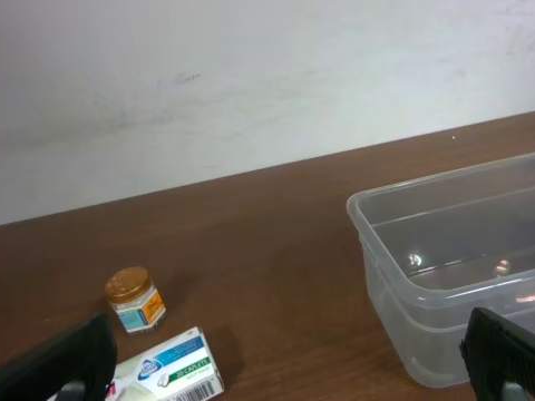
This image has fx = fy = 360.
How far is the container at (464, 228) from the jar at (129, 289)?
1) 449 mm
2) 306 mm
2
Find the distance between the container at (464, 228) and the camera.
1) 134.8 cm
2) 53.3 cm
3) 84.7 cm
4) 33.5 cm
4
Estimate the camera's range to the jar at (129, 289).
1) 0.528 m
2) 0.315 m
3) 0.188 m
2
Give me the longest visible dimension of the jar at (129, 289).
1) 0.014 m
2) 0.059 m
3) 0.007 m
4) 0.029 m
2
